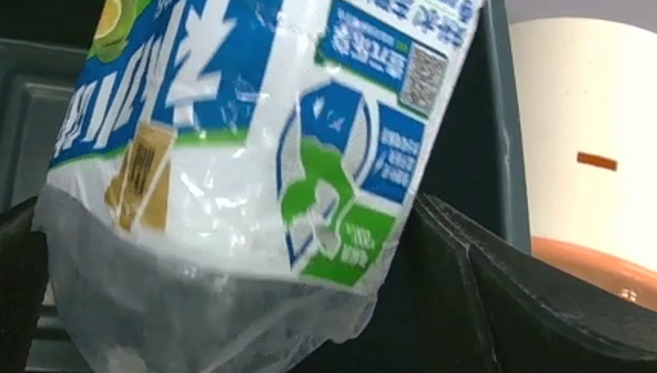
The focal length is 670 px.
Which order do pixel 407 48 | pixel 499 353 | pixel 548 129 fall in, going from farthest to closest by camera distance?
pixel 548 129, pixel 407 48, pixel 499 353

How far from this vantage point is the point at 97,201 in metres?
0.110

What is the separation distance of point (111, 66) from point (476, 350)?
8.0 centimetres

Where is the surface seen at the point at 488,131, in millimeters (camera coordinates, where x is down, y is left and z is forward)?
(-21, -59, 254)

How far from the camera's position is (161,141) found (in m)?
0.106

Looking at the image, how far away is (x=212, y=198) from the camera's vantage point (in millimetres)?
104

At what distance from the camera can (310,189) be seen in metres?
0.112

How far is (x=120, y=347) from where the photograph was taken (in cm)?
11.4

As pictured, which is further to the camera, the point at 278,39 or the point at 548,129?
the point at 548,129

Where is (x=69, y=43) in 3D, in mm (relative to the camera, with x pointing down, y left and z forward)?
(-118, 215, 526)

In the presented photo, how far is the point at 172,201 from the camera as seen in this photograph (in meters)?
0.104

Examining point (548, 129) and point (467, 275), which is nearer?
point (467, 275)

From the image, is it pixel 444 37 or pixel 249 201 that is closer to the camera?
pixel 249 201

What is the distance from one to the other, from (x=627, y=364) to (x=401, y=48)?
69 mm

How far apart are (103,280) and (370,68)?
59 millimetres

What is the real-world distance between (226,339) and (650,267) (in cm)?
33.8

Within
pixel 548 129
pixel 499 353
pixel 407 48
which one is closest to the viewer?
pixel 499 353

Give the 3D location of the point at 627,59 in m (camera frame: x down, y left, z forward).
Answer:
(-0.082, -0.189, 0.438)

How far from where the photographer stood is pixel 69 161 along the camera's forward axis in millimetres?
117

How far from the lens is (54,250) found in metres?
0.120

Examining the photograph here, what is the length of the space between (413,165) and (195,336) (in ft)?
0.163

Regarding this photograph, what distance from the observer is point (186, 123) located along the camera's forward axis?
10.6cm

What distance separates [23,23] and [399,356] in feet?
1.333
